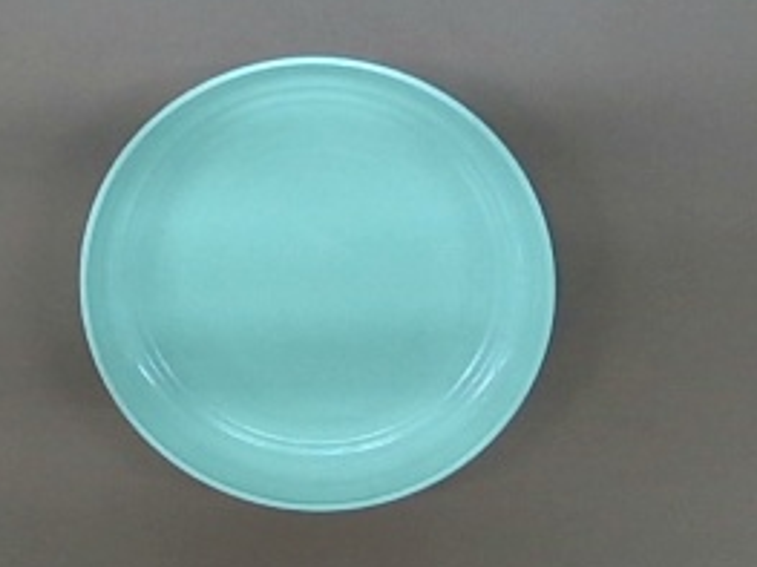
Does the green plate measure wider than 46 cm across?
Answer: nope
